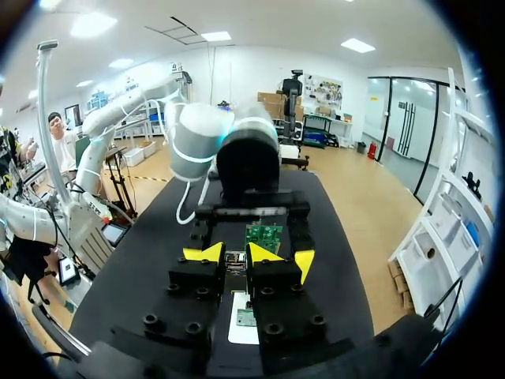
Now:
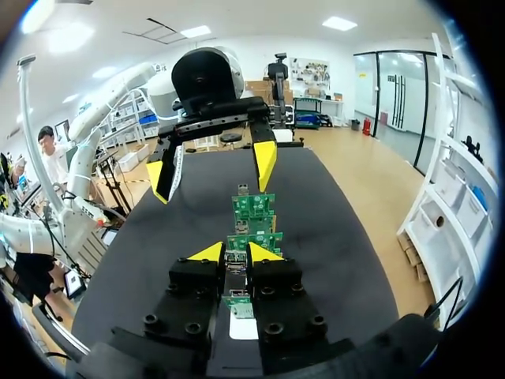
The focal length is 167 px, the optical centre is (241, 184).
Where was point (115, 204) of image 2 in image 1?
[117, 198]
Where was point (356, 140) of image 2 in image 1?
[360, 163]
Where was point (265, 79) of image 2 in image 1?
[278, 92]
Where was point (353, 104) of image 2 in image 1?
[362, 127]
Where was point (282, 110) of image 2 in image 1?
[291, 126]
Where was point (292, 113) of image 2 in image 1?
[300, 129]
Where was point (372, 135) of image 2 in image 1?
[377, 159]
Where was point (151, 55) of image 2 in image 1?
[170, 54]
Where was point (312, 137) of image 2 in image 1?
[317, 156]
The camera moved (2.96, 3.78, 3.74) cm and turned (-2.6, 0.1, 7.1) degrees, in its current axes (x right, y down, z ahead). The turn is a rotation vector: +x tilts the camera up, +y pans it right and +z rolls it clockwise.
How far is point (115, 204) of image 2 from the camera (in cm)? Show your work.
Match in image 1: (117, 198)
Lens distortion: too large to triangulate
Estimated depth ≈ 167.6 cm
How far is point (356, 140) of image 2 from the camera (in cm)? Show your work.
Match in image 1: (360, 163)
Lens distortion: too large to triangulate
Estimated depth ≈ 280.9 cm
